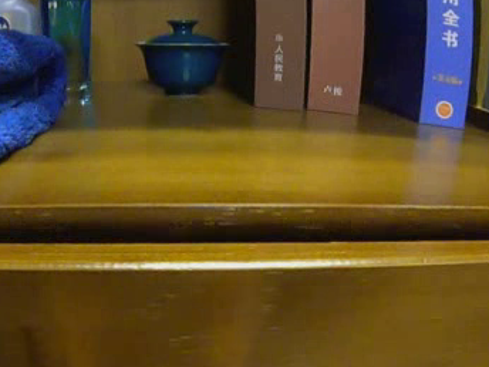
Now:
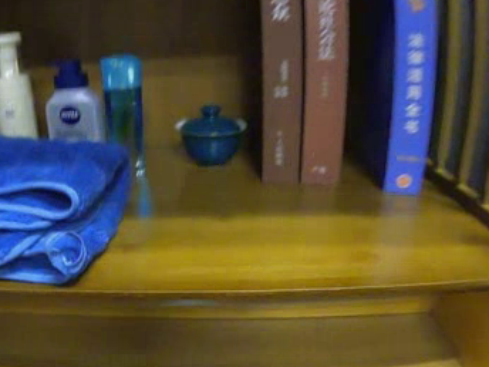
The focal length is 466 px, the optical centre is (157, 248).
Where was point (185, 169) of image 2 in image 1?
[150, 100]
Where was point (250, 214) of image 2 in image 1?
[234, 129]
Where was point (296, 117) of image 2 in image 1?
[300, 20]
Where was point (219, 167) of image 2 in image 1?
[194, 95]
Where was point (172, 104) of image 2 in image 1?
[137, 30]
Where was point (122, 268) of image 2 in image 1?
[25, 177]
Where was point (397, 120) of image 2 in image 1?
[432, 31]
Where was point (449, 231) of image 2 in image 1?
out of view
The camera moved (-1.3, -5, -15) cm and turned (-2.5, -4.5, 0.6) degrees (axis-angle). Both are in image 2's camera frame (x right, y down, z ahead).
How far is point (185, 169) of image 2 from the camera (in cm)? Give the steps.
Match in image 1: (150, 100)
Lens distortion: too large to triangulate
Estimated depth ≈ 48.4 cm
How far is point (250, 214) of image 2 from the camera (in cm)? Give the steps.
Match in image 1: (234, 129)
Lens distortion: too large to triangulate
Estimated depth ≈ 38.3 cm
